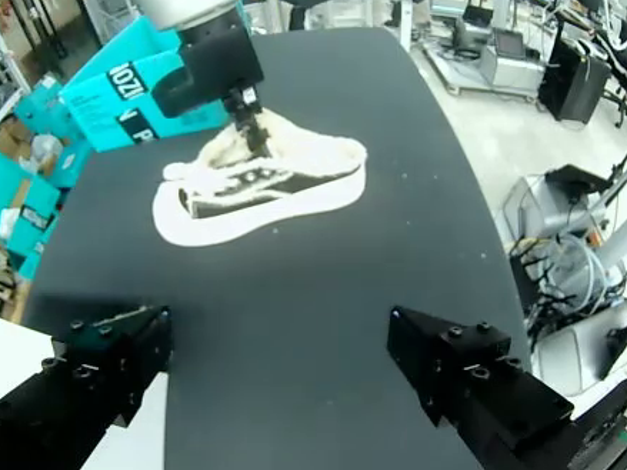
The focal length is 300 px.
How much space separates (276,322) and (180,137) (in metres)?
0.357

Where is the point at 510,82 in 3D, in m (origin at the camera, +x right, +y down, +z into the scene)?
(1.331, -0.939, 1.480)

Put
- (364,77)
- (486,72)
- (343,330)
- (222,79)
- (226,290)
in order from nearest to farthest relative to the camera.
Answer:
1. (222,79)
2. (343,330)
3. (226,290)
4. (364,77)
5. (486,72)

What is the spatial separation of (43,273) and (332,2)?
4.547ft

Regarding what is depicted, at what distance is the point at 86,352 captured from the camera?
59mm

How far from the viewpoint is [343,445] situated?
0.229 m

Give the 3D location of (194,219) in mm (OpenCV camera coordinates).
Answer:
(-146, -18, 353)

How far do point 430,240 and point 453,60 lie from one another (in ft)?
6.721

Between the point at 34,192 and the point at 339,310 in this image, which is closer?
the point at 339,310

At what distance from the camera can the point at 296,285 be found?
12.46 inches

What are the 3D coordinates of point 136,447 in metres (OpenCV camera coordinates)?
(-0.173, 0.232, 0.217)

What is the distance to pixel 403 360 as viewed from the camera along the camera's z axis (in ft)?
0.324

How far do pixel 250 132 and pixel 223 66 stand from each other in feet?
0.259

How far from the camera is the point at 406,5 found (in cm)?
104.6

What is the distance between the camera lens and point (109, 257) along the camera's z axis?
0.346m

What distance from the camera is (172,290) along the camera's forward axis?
1.048 feet

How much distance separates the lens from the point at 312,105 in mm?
478

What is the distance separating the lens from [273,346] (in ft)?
0.931

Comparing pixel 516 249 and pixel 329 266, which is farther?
pixel 516 249

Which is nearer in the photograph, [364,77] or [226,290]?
[226,290]

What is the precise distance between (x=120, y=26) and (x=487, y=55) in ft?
12.251

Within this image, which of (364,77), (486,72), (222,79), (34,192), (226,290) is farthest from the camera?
(486,72)

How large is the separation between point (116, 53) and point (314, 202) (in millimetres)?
577
